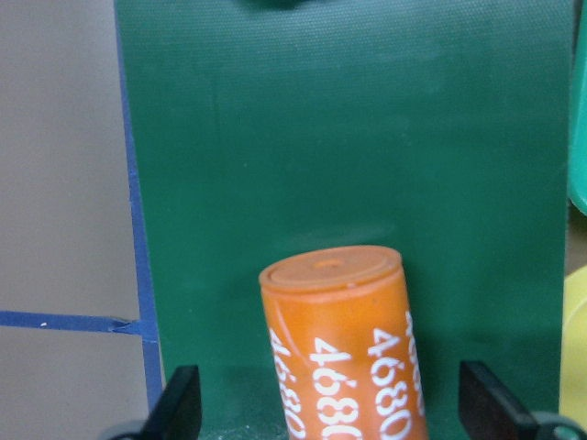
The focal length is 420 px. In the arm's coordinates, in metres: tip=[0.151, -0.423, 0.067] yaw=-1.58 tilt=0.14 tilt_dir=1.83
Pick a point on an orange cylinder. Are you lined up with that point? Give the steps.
Orange cylinder: at (335, 302)
Where the gripper would land: (327, 376)
Error right in the image ≈ 0.005 m
Error up in the image ≈ 0.041 m
Image right, in the arm's axes = (cos(yaw), sin(yaw)) = (cos(-1.58), sin(-1.58)) = (-0.009, -1.000)
Image up, in the arm's axes = (-sin(yaw), cos(yaw)) = (1.000, -0.009)
Move = error right × image right + error up × image up = 0.005 × (-0.009, -1.000) + 0.041 × (1.000, -0.009) = (0.041, -0.005) m
Goal = tip + move = (0.151, -0.423) + (0.041, -0.005) = (0.192, -0.428) m
Distance to move = √(0.041² + (-0.005)²) = 0.041 m
Lined up (within 0.02 m)? 0.041 ≥ 0.02, so no
